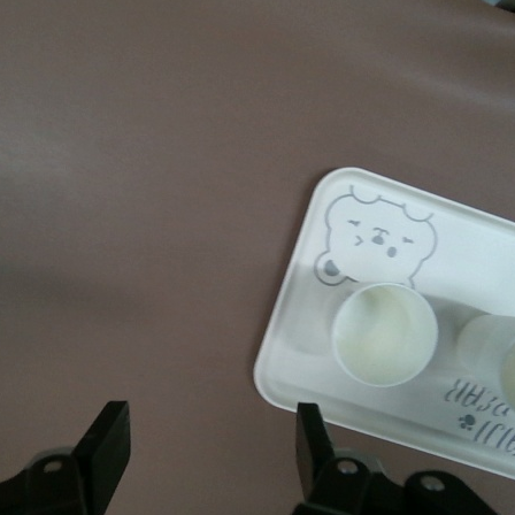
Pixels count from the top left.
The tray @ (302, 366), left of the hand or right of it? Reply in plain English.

I'd say right.

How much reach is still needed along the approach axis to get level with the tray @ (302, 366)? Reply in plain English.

Looks like 0.235 meters.

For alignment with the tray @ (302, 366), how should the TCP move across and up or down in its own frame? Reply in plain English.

Move 0.067 meters right and 0.046 meters down.

